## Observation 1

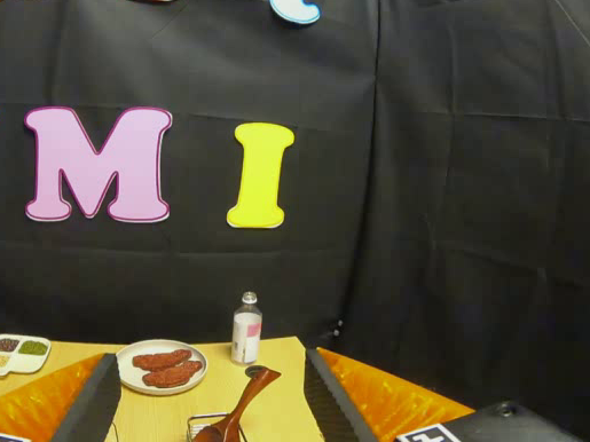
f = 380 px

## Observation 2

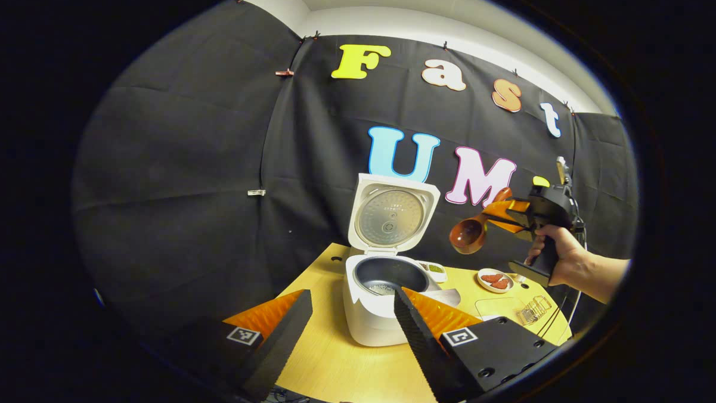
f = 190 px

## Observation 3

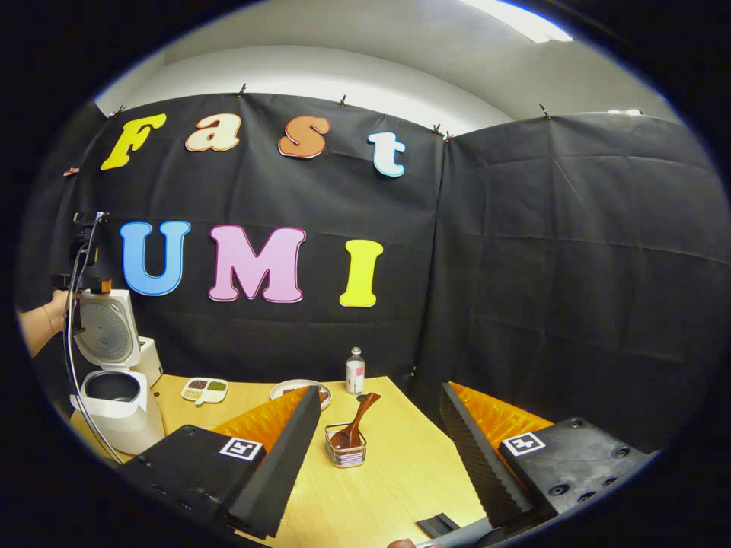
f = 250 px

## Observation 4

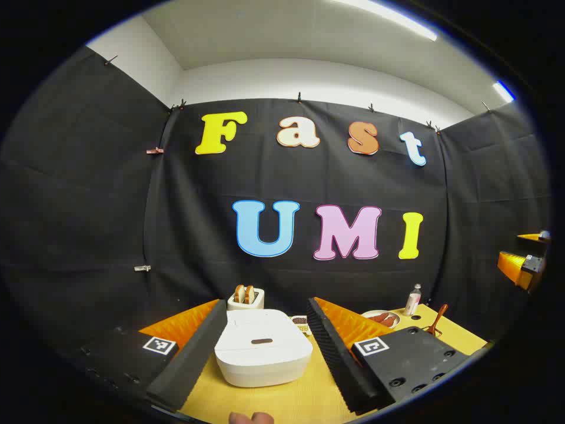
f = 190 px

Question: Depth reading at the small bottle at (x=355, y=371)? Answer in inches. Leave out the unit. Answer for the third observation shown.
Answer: 28.1

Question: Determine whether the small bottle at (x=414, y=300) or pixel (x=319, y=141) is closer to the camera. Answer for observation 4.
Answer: small bottle at (x=414, y=300)

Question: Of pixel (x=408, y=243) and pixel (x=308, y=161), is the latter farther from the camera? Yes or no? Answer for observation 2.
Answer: Yes

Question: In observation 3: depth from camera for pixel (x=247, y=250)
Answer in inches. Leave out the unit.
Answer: 32.0

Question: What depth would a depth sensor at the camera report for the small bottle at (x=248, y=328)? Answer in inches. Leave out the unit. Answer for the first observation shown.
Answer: 28.5

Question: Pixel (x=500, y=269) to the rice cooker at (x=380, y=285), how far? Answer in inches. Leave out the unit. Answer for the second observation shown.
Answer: 29.4

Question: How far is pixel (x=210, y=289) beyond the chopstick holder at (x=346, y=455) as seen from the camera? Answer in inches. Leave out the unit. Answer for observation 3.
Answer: 15.9

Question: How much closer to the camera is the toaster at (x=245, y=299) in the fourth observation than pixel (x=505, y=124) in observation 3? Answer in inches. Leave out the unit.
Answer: 8.8

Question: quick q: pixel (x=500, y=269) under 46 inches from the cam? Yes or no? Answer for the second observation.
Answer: Yes

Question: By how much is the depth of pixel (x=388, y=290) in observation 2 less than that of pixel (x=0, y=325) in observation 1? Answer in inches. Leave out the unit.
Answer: 7.9

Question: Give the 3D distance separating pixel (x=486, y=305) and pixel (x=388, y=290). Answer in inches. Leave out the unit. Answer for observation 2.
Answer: 15.9

